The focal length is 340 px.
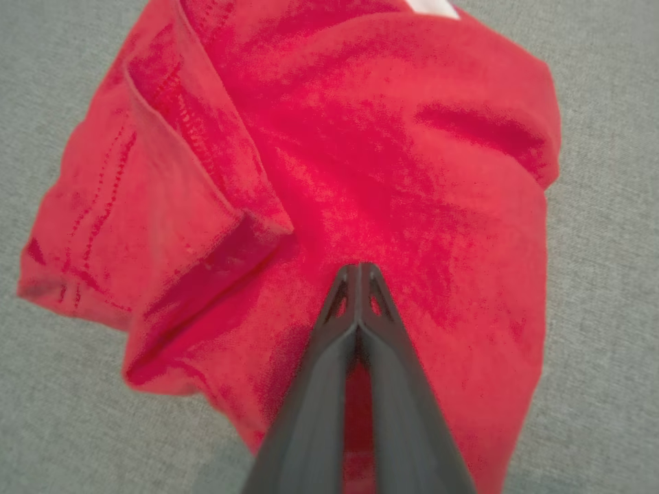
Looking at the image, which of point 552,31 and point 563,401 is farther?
point 552,31

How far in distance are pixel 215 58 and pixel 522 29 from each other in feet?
0.536

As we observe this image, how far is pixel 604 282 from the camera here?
13.4cm

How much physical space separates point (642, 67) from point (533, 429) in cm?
19.6

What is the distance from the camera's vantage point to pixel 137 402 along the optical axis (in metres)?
0.132

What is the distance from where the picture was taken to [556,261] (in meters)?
0.136

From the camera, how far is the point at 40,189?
155 mm

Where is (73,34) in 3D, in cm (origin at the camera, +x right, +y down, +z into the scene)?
(-13.6, -11.2, 17.8)

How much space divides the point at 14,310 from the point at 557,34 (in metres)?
0.295

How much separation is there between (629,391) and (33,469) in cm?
23.4

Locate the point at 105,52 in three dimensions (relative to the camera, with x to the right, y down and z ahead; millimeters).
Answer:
(-115, -100, 174)

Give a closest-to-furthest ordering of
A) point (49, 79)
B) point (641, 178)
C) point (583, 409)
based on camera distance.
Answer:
point (583, 409), point (641, 178), point (49, 79)

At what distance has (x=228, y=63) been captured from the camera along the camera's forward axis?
0.115m

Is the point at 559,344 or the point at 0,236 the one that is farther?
the point at 0,236

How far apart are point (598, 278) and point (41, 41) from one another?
0.969 ft

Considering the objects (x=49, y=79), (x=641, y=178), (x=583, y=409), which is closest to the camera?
(x=583, y=409)

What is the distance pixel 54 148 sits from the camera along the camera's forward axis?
160mm

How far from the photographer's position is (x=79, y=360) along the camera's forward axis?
0.137 meters

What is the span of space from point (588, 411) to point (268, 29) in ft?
0.595

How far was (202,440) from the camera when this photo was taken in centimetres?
12.8

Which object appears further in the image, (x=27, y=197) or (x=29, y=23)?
(x=29, y=23)

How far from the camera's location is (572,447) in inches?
4.71

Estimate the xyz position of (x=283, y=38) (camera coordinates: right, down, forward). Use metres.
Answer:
(-0.015, -0.071, 0.114)
